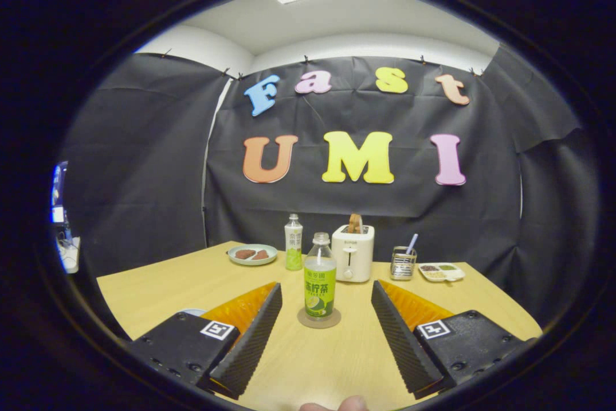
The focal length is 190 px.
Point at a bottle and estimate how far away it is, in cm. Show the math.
Pixel: (320, 282)
Opposite edges: (303, 275), (335, 275)
Apparent size = 335 − 303 = 32 px
True size ≈ 5.4 cm
Depth = focal length × true size ÷ apparent size = 190 × 5.4 ÷ 32 = 32.1 cm
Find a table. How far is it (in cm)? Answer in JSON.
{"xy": [185, 287], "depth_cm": 32.6}
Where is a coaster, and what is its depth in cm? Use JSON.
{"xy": [320, 324], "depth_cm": 29.4}
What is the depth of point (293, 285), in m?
0.466
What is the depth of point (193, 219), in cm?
86.0
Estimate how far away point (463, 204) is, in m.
0.659
